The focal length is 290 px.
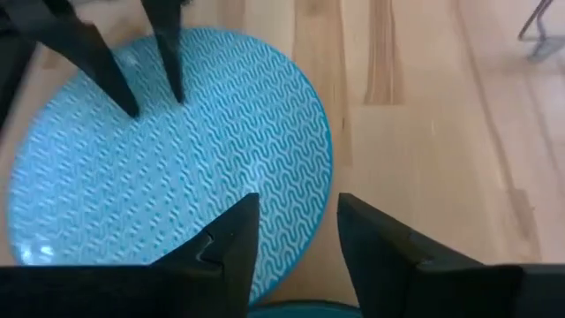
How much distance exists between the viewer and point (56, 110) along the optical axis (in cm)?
21.9

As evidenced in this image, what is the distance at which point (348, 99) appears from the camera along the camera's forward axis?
21.4 cm

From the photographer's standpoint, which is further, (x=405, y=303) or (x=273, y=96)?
(x=273, y=96)

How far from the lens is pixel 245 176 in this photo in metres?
0.188

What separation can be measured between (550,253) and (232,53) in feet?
0.797

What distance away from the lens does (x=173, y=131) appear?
20.6 cm

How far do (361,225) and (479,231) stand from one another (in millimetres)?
135

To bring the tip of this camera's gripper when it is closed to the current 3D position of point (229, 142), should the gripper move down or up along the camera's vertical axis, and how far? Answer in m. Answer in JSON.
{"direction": "up", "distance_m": 0.028}

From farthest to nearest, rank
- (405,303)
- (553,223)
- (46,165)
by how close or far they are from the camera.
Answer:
(46,165) > (553,223) > (405,303)

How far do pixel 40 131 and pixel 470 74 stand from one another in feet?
1.069

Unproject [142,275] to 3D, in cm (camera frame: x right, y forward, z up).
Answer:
(-1.7, 3.5, -1.4)

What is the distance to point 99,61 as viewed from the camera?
0.193m

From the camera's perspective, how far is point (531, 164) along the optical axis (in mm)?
185

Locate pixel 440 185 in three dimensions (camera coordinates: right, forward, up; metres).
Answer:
(0.103, 0.186, -0.018)

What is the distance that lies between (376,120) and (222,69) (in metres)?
0.121

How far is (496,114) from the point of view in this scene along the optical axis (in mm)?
200

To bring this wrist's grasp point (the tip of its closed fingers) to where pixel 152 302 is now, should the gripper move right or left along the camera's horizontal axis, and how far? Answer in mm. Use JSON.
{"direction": "left", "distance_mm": 27}

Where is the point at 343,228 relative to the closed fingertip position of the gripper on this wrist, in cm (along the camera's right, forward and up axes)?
(1.1, -1.1, -0.6)

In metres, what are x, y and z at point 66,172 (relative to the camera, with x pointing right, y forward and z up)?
(-0.151, 0.201, -0.011)

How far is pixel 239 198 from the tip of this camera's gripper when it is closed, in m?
0.083

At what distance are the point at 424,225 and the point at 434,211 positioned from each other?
0.012 metres

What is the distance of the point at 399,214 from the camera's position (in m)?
0.181

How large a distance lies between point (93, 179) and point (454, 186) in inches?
9.55

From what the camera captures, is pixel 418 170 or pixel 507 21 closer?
pixel 418 170

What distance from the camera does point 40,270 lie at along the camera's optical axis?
0.115 feet

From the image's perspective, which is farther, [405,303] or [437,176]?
[437,176]

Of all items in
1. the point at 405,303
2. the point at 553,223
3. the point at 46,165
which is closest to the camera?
the point at 405,303
